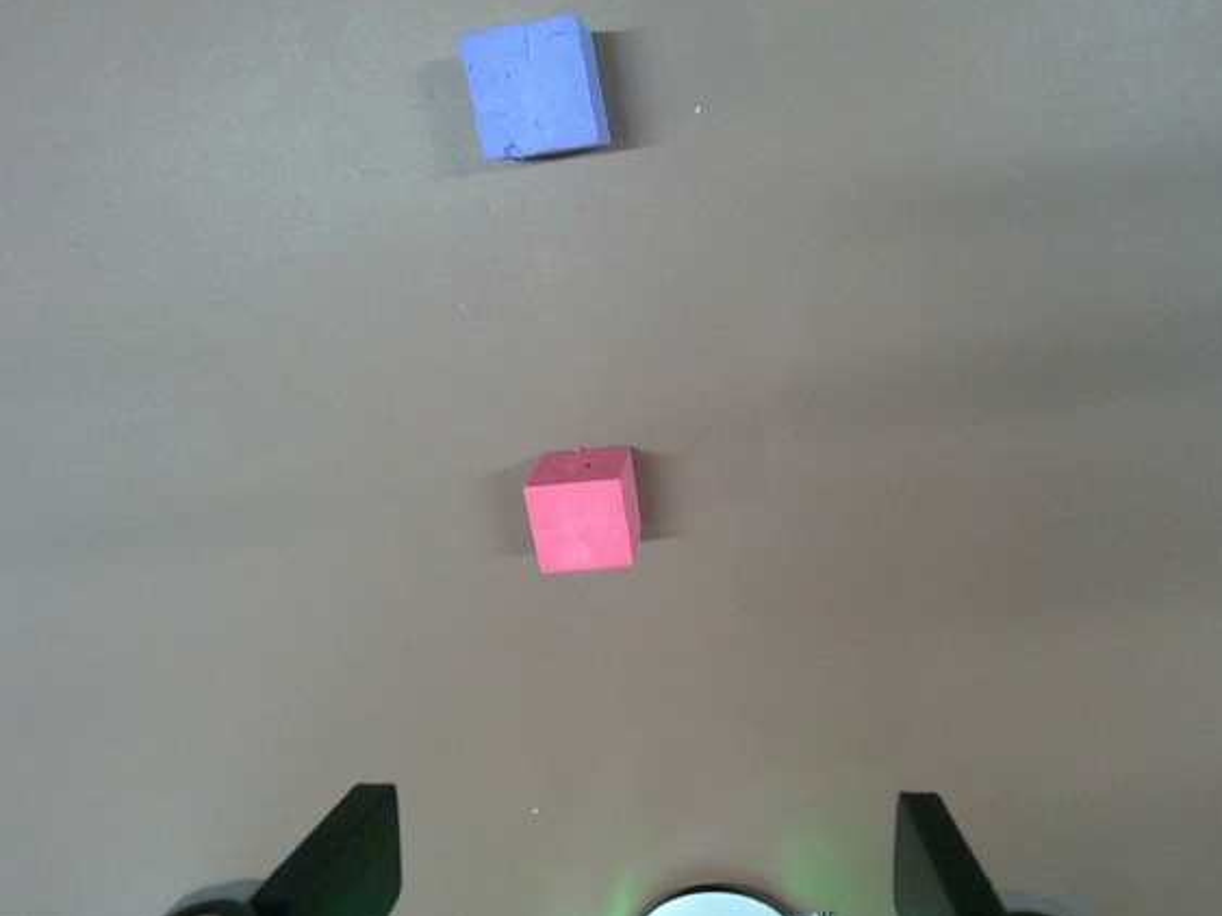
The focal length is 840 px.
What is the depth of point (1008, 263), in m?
0.508
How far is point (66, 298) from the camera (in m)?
0.523
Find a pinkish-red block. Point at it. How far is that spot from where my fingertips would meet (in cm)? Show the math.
Where the fingertips would meet: at (648, 839), depth ≈ 16.4 cm
Pinkish-red block: at (580, 491), depth ≈ 50.9 cm
Forward = object depth - fingertip depth = 50.9 - 16.4 = 34.5 cm
Right of the fingertips ≈ -6.3 cm
Down from the fingertips ≈ -8.0 cm
Distance = √(forward² + right² + down²) = √(34.5² + (-6.3)² + (-8.0)²) = 36.0 cm
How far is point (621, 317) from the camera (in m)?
0.525
